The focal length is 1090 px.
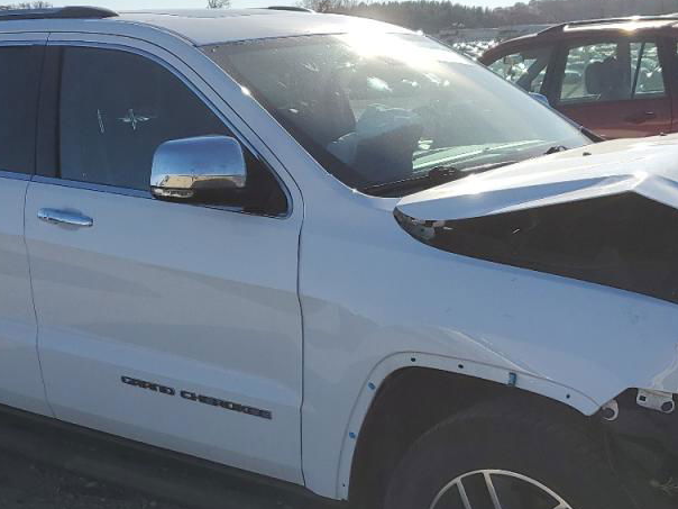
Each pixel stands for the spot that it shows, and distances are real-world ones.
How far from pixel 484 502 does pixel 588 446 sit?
385 millimetres

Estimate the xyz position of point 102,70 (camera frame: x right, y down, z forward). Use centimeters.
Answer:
(-86, -66, 401)

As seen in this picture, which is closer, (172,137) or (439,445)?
(439,445)

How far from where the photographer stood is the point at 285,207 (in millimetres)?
3371

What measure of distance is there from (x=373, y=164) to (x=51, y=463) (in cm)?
169

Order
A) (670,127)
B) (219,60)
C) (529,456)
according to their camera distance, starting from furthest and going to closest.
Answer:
(670,127) > (219,60) > (529,456)

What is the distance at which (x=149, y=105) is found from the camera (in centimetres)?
384

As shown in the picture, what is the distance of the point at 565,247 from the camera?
3.17 metres

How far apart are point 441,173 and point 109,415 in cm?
147

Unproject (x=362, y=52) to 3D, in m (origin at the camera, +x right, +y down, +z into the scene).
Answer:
(0.09, -0.75, 4.14)

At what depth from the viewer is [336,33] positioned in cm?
423

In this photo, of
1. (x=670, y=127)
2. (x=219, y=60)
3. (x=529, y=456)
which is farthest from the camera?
(x=670, y=127)

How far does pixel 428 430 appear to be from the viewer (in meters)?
3.15

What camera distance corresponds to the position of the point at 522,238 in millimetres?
3133

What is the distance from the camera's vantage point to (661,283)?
9.64ft

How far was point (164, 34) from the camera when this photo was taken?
385 cm

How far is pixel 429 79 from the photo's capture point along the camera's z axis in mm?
4222

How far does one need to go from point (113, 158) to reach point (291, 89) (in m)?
0.70

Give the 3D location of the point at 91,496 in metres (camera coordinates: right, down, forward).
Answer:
(-1.07, 1.05, 4.65)

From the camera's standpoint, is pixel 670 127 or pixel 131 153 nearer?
pixel 131 153

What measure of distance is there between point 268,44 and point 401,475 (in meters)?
1.65

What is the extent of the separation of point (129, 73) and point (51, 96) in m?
0.40
